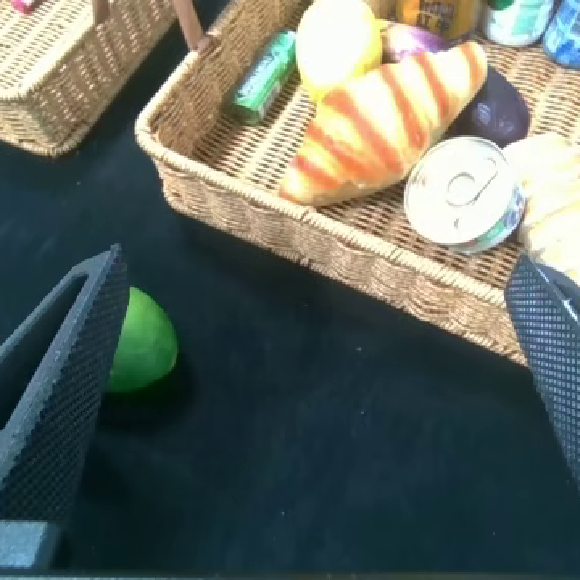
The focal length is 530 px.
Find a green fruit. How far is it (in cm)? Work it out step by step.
Location: (147, 343)
Endpoints: (137, 389), (158, 306)
Span in the image = √((158 − 137)² + (389 − 306)²) = 86 px
Physical span ≈ 5.0 cm
Distance = focal length × physical span ÷ span in the image = 530 × 5.0 ÷ 86 = 30.8 cm
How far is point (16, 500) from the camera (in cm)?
7.5
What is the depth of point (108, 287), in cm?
11.5
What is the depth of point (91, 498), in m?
0.313
